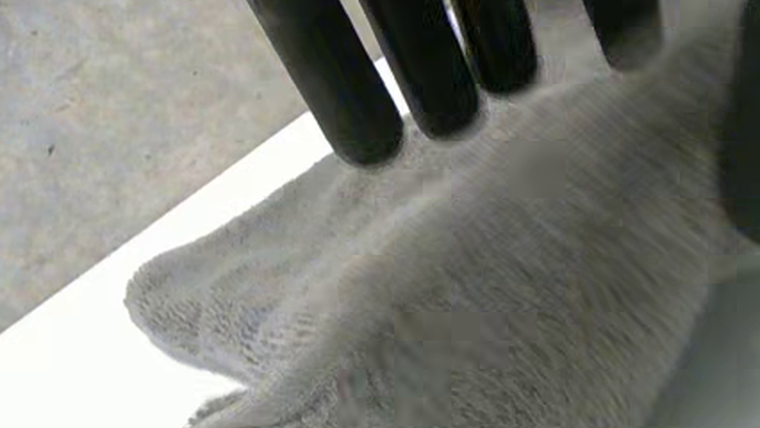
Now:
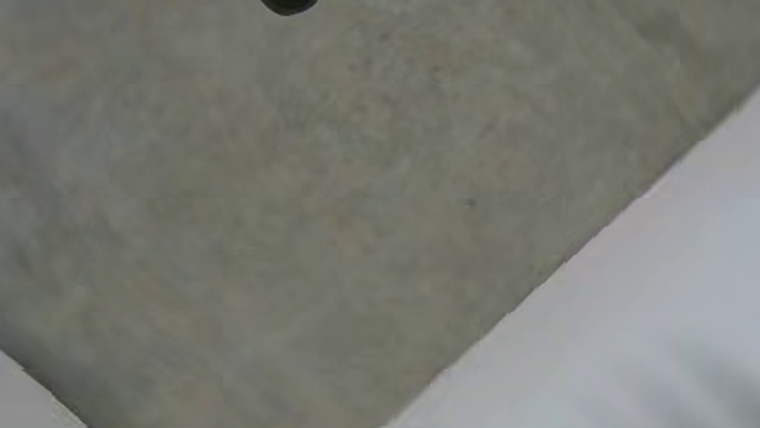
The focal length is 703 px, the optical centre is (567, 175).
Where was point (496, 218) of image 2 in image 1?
[80, 168]
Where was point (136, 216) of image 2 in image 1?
out of view
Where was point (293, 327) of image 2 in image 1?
out of view
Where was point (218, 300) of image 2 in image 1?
out of view
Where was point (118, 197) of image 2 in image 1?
out of view
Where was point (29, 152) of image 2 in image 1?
out of view
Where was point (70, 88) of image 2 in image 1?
out of view
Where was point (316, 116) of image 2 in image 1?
out of view
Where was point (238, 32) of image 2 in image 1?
out of view
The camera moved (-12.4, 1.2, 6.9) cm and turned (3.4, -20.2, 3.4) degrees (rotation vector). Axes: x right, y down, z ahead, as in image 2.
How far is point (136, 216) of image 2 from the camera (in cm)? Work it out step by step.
In image 1: out of view, so can't triangulate
Estimated depth ≈ 57.9 cm
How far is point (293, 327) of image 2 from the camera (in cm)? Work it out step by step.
In image 1: out of view, so can't triangulate
Estimated depth ≈ 61.4 cm
